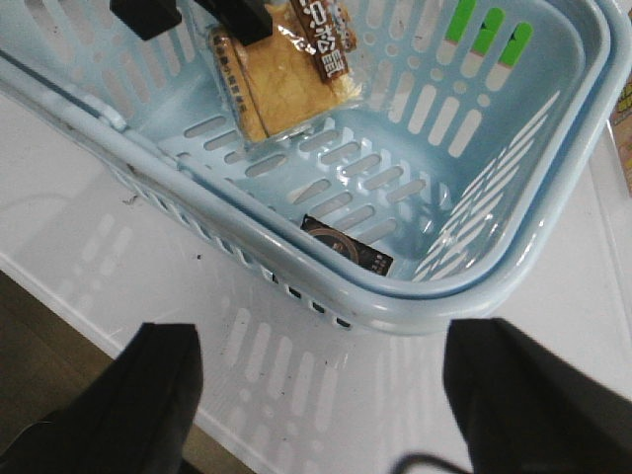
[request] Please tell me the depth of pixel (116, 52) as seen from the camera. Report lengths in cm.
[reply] 35.5 cm
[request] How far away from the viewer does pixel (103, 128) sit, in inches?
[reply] 8.3 in
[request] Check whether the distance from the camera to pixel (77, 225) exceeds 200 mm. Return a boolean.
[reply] true
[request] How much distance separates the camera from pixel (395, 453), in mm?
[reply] 332 mm
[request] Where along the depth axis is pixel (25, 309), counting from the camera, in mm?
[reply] 1172 mm
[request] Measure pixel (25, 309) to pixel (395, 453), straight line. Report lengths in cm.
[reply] 112.2 cm
